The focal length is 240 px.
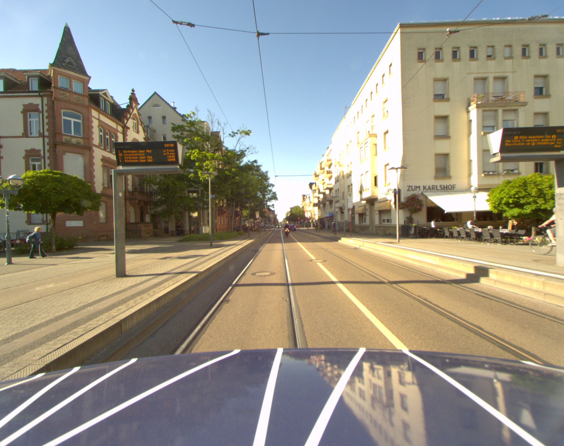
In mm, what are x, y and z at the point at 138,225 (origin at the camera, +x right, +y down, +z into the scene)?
(-17056, 375, 28755)

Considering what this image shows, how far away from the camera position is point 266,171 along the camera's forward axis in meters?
60.1

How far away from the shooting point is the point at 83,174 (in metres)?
22.5

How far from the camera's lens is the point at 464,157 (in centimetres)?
2132

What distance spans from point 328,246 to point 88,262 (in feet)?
45.6

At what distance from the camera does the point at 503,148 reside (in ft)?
19.8

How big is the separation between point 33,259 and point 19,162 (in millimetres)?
15958

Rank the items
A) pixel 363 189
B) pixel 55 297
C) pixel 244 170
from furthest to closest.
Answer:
pixel 363 189, pixel 244 170, pixel 55 297

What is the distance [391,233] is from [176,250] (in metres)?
19.3

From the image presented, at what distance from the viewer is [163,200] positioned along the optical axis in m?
31.5

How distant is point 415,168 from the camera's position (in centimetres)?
2129

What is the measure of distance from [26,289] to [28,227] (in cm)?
2236

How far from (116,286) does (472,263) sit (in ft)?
33.1

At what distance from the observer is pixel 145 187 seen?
32.8 metres

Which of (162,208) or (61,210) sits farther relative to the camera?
(162,208)

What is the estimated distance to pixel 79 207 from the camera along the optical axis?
15315 millimetres

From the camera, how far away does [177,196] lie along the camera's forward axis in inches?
1475

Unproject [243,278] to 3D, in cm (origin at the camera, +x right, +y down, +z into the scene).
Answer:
(-127, 180, 791)

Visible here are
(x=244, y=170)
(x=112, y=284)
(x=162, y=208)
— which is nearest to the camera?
(x=112, y=284)

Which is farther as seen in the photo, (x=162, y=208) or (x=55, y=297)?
(x=162, y=208)

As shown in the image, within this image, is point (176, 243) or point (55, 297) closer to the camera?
point (55, 297)

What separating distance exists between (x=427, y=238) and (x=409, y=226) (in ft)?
5.53

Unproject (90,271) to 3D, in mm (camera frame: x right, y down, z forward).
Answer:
(-6942, 1743, 8736)
